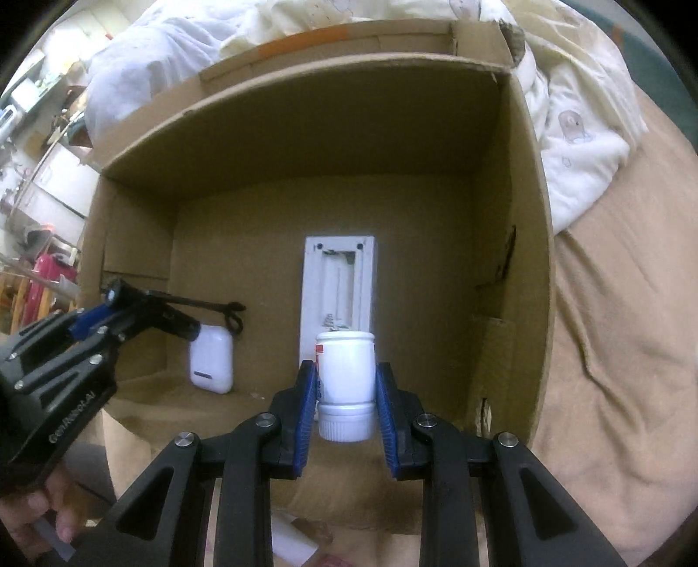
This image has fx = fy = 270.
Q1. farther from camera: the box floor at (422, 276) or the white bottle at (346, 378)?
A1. the box floor

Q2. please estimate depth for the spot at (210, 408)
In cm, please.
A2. 16.7 cm

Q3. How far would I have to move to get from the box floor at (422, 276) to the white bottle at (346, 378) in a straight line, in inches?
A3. 3.6 in

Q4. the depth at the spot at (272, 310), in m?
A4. 0.194 m

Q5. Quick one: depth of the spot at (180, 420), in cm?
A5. 14.0 cm

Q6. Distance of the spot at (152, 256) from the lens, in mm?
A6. 203 mm

